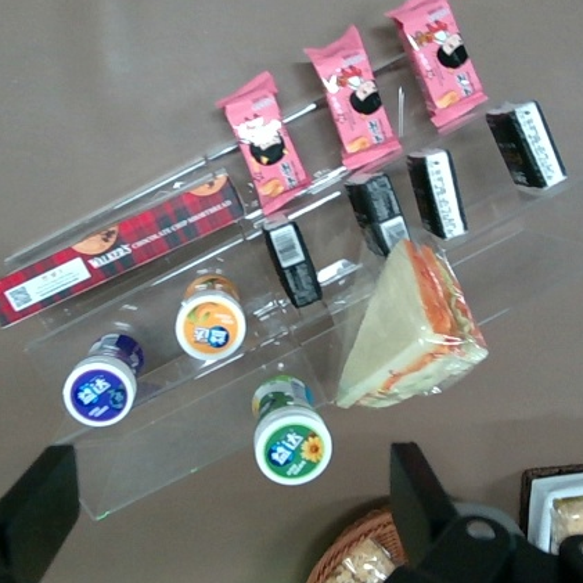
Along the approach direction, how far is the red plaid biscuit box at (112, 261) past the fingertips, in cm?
31.4 centimeters.

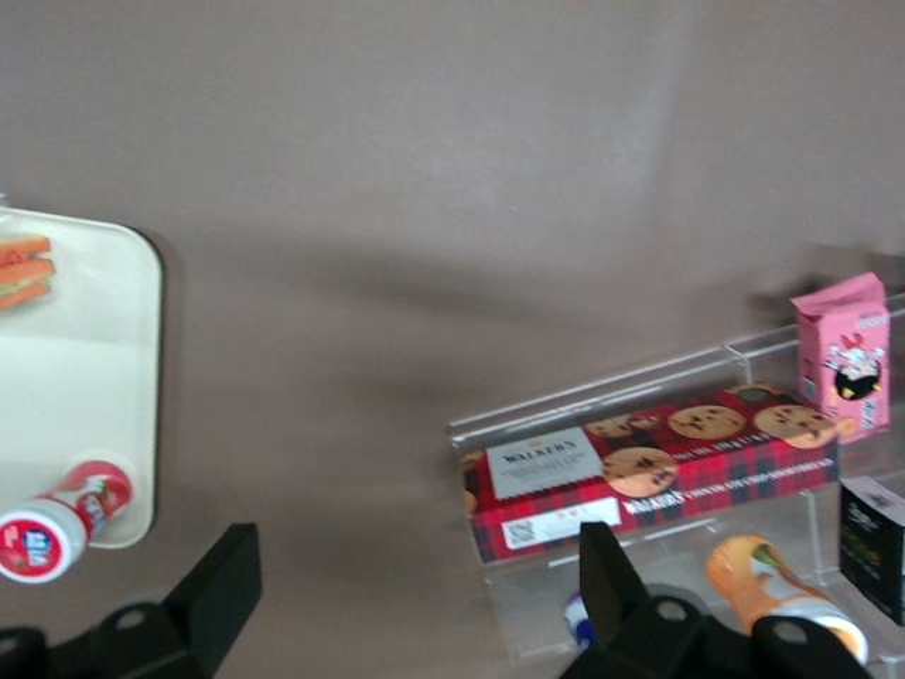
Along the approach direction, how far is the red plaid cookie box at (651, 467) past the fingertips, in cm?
18.2 centimeters.

